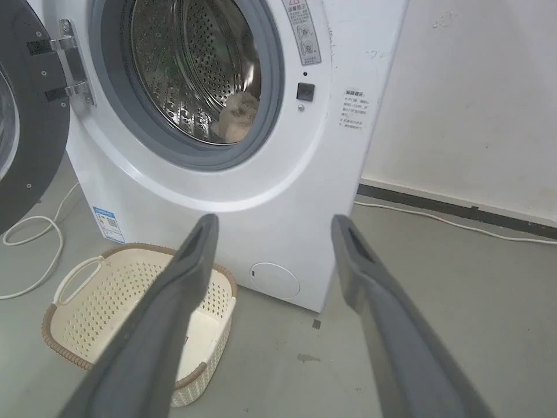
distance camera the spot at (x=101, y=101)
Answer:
The camera is 0.500 meters from the spot at (x=101, y=101).
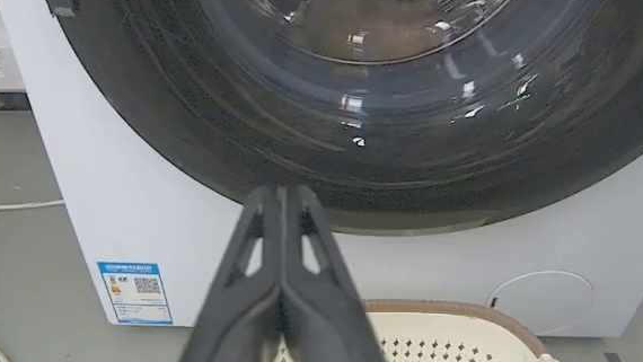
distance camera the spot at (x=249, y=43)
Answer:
The camera is 0.449 meters from the spot at (x=249, y=43).
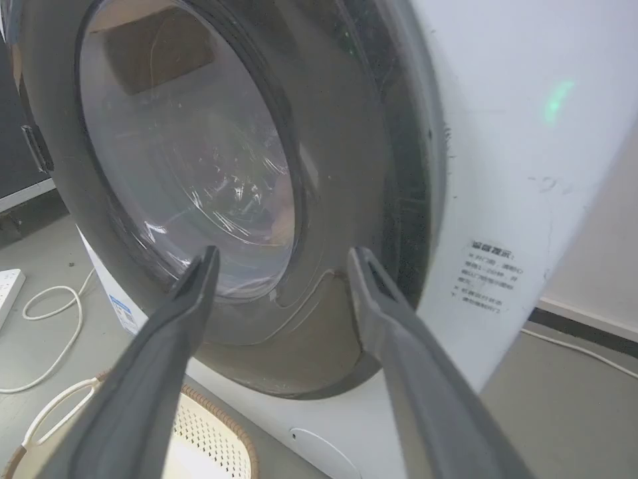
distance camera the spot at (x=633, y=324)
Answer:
The camera is 0.699 meters from the spot at (x=633, y=324).
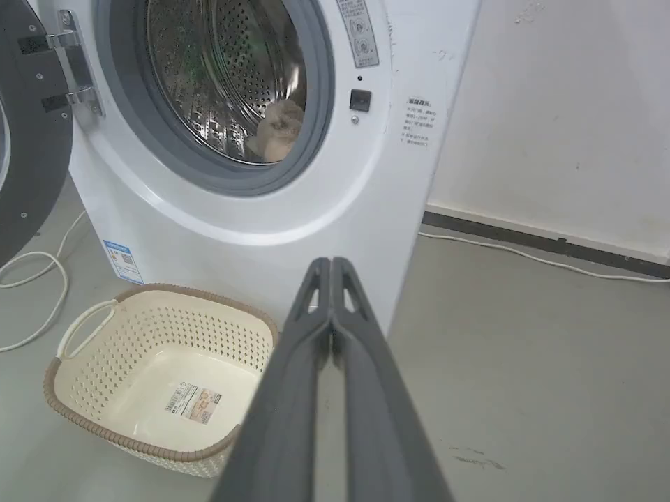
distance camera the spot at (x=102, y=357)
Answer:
The camera is 0.536 meters from the spot at (x=102, y=357).
